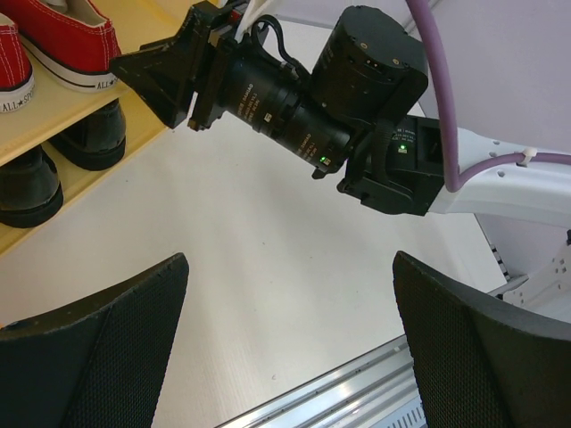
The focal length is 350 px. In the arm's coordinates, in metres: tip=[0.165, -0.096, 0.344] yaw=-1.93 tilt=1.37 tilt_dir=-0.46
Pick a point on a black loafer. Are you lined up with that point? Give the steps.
Black loafer: at (92, 143)
Spot straight below the gripper: (164, 344)
Offset right in the image ≈ -0.125 m
Offset up in the image ≈ 0.215 m
Image right, in the arm's axes = (cos(yaw), sin(yaw)) = (cos(-1.93), sin(-1.93)) = (-0.352, -0.936)
Image up, in the arm's axes = (-sin(yaw), cos(yaw)) = (0.936, -0.352)
Move = offset right × image right + offset up × image up = -0.125 × (-0.352, -0.936) + 0.215 × (0.936, -0.352) = (0.245, 0.041) m
Goal = tip + move = (0.165, -0.096) + (0.245, 0.041) = (0.410, -0.055) m
Distance to move = √(0.245² + 0.041²) = 0.248 m
Lined up (within 0.02 m)? 0.248 ≥ 0.02, so no
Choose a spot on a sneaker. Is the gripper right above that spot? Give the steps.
Sneaker: at (16, 73)
Spot straight below the gripper: (164, 344)
Offset right in the image ≈ -0.168 m
Offset up in the image ≈ 0.173 m
Image right, in the arm's axes = (cos(yaw), sin(yaw)) = (cos(-1.93), sin(-1.93)) = (-0.352, -0.936)
Image up, in the arm's axes = (-sin(yaw), cos(yaw)) = (0.936, -0.352)
Move = offset right × image right + offset up × image up = -0.168 × (-0.352, -0.936) + 0.173 × (0.936, -0.352) = (0.221, 0.096) m
Goal = tip + move = (0.165, -0.096) + (0.221, 0.096) = (0.386, 0.000) m
Distance to move = √(0.221² + 0.096²) = 0.241 m
Lined up (within 0.02 m)? 0.241 ≥ 0.02, so no
